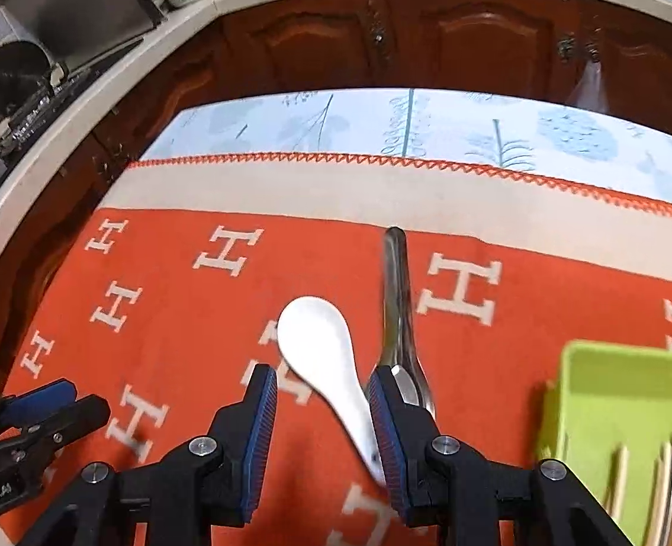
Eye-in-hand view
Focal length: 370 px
<question>Compute the depth of the spot at (459, 429) in camera coordinates. I need it in cm.</question>
<answer>Depth: 16.9 centimetres.</answer>
<question>Identify whichever of the spot at (362, 182) and the spot at (382, 504) lies farther from the camera.</question>
<answer>Probably the spot at (362, 182).</answer>
<question>Am I right that the spot at (206, 2) is closer to the camera than the spot at (292, 177), or not? Reply YES or NO.</question>
<answer>NO</answer>
<question>What depth does the camera see the spot at (371, 210) at? I need it in cm.</question>
<answer>About 26.3 centimetres.</answer>
<question>For the log: distance between the spot at (382, 504) and the spot at (362, 182)? I need it in cm.</question>
<answer>Looks like 22.5 centimetres.</answer>
<question>Please report the distance between the lens and the spot at (35, 185). I need it in cm.</question>
<answer>33.2 centimetres from the camera.</answer>
